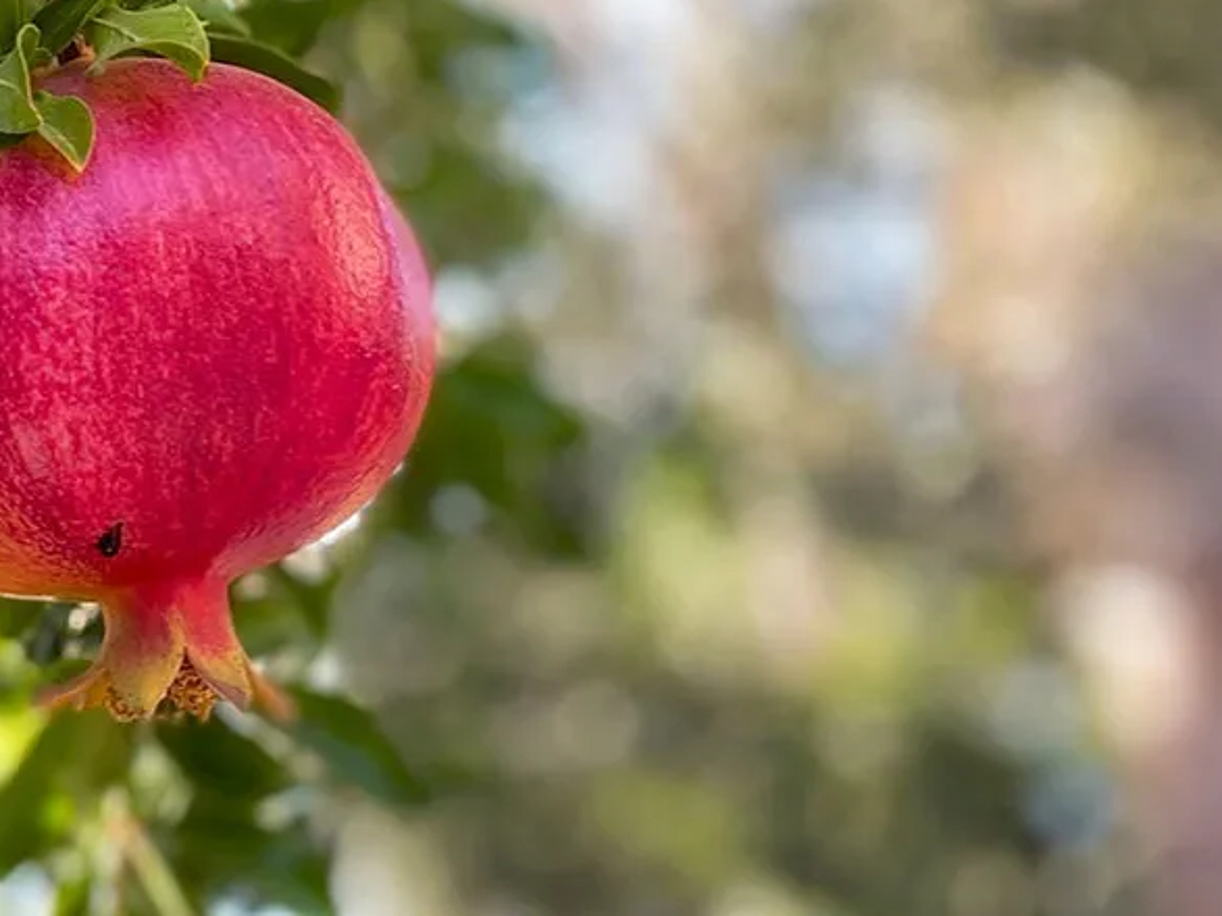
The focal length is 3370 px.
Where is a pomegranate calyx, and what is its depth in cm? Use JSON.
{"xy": [171, 658], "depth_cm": 49.0}
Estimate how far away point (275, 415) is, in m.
0.471
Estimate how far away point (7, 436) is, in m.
0.465
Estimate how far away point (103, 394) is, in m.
0.464
